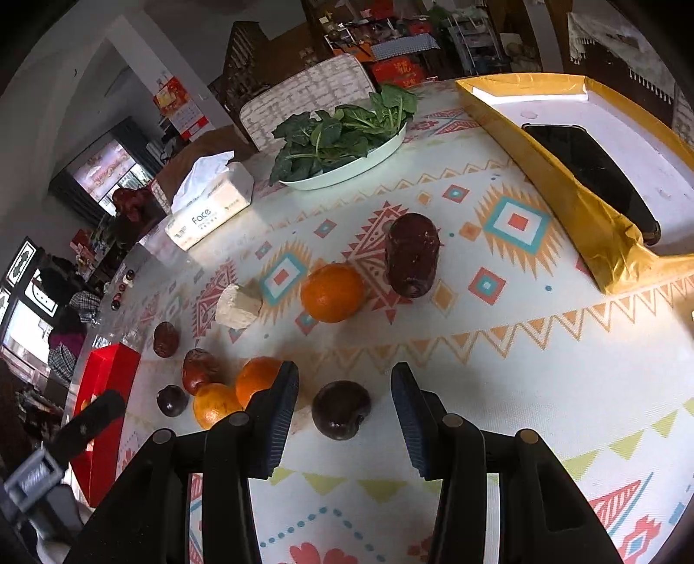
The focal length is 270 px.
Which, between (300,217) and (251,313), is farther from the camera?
(300,217)

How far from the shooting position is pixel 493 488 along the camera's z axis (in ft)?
0.26

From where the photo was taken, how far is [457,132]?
23.4cm

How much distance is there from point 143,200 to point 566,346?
4096 mm

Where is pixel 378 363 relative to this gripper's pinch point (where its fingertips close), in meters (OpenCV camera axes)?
(0.018, -0.002, 0.010)

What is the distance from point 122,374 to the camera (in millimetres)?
245

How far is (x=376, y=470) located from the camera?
107mm

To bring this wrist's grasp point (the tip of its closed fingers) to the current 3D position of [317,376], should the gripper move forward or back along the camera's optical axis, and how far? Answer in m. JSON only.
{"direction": "forward", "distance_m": 0.022}

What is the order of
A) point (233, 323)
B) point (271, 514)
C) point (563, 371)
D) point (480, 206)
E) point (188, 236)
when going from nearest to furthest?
point (563, 371) → point (271, 514) → point (480, 206) → point (233, 323) → point (188, 236)

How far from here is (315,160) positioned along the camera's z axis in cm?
26.5

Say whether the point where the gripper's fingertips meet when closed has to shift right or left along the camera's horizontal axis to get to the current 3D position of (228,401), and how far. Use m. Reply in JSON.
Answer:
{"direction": "left", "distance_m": 0.070}

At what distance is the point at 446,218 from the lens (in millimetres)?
173

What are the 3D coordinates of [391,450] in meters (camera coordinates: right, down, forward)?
(0.023, 0.071, 0.110)

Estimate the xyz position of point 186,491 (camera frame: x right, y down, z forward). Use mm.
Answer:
(-46, 56, 53)

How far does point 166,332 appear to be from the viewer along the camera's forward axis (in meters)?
0.23

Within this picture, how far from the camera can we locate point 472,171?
18.9cm

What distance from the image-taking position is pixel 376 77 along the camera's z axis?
1.46 m

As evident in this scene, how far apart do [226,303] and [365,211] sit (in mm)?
138

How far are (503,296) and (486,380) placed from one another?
4.7 cm

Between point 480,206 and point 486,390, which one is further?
point 480,206

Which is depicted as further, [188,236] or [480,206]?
[188,236]

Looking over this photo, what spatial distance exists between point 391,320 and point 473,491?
110 mm

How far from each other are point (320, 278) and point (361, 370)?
0.181 feet

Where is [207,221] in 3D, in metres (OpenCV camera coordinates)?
(-0.198, -0.114, 0.343)

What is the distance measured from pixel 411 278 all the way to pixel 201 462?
0.407ft

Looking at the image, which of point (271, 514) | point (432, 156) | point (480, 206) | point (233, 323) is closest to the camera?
point (271, 514)

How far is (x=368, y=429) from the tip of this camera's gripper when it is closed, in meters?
0.03
